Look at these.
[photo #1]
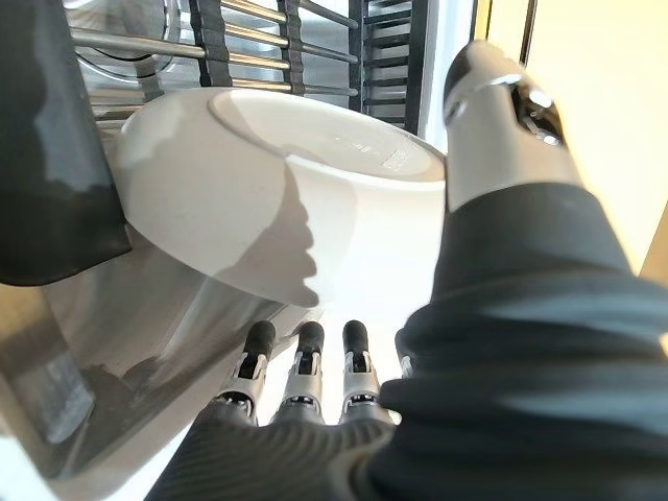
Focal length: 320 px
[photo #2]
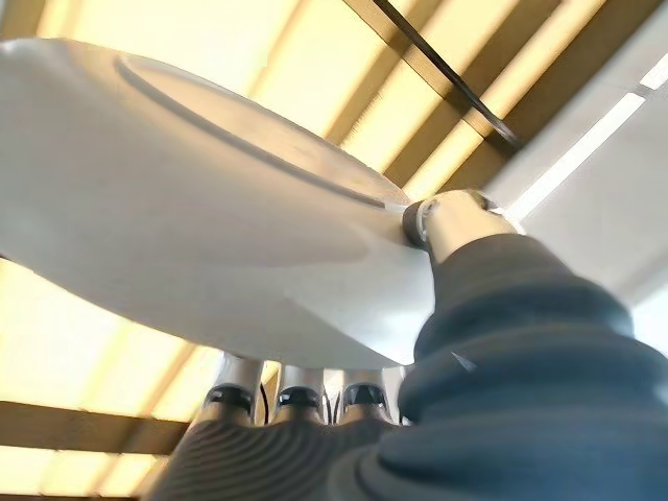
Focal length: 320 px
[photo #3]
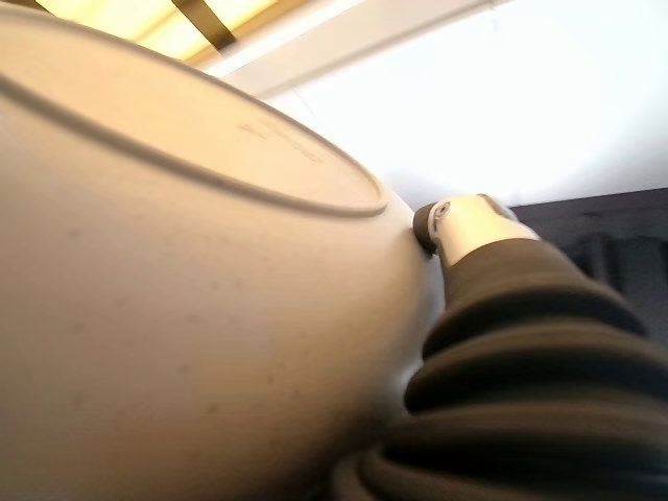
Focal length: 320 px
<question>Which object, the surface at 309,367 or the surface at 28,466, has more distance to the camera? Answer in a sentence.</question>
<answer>From the camera's viewpoint, the farther of the surface at 309,367 and the surface at 28,466 is the surface at 309,367.</answer>
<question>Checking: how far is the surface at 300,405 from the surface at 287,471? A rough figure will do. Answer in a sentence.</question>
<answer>The distance from the surface at 300,405 to the surface at 287,471 is 13 mm.</answer>
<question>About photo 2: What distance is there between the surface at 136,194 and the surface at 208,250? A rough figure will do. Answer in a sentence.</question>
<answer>The Euclidean distance from the surface at 136,194 to the surface at 208,250 measures 18 mm.</answer>
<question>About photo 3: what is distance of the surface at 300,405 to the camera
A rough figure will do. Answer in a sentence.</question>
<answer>Seen from the camera, the surface at 300,405 lies at a depth of 63 mm.</answer>
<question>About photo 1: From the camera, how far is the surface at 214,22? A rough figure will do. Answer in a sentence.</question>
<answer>Relative to the camera, the surface at 214,22 sits at a depth of 193 mm.</answer>
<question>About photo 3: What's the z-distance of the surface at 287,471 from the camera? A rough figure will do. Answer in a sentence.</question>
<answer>The estimated depth of the surface at 287,471 from the camera is 63 mm.</answer>
